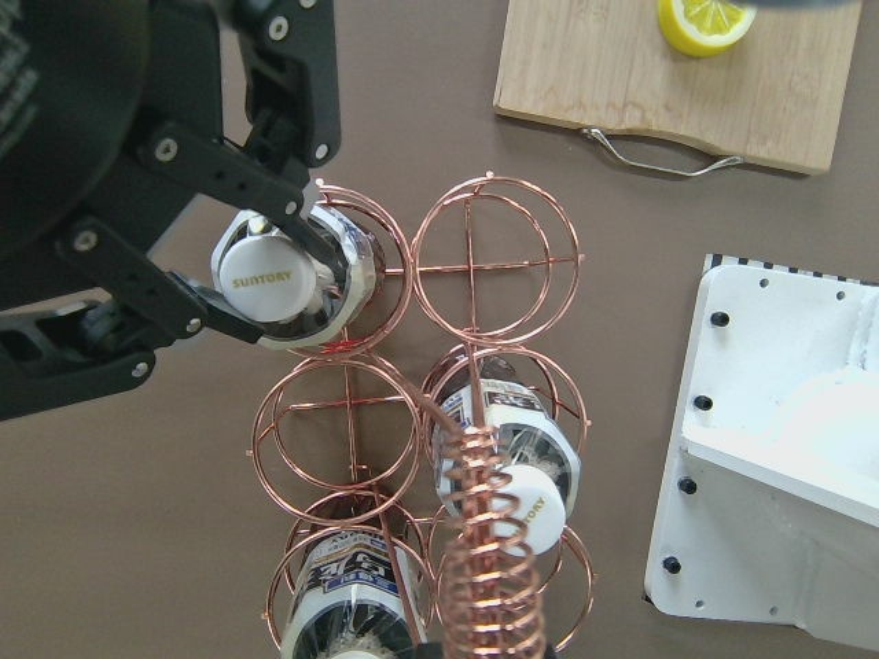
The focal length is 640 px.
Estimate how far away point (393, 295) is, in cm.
43.6
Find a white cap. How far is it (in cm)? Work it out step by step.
Pixel: (267, 275)
Edge pixels: (234, 245), (300, 311)
Span in the image = sqrt((300 - 234)^2 + (311 - 245)^2) = 93 px
Real span: about 3.4 cm
Distance = focal length * real span / span in the image = 640 * 3.4 / 93 = 23.4 cm
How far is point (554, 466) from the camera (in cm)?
26.6
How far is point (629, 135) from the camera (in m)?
0.44
